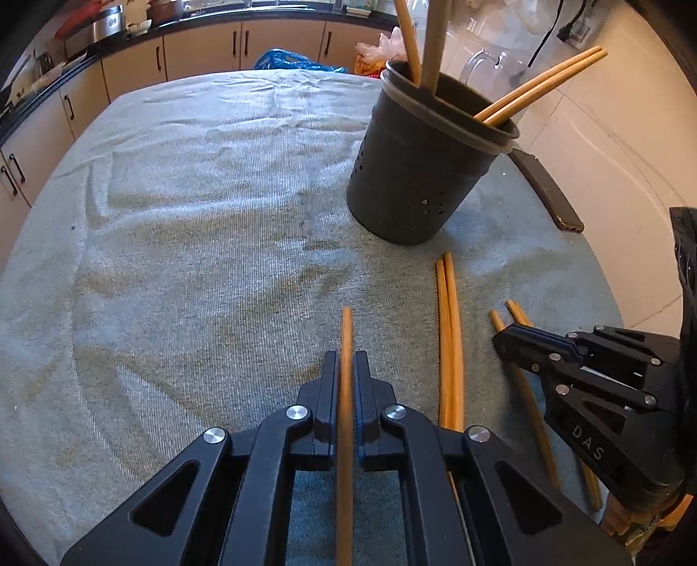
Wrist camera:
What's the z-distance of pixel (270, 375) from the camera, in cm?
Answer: about 12.1 cm
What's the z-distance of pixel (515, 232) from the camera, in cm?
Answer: about 22.0 cm
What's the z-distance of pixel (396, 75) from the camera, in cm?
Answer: about 9.4 cm
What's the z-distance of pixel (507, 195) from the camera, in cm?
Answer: about 25.1 cm
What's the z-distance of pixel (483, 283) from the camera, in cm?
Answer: about 17.8 cm
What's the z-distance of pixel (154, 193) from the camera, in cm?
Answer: about 15.4 cm
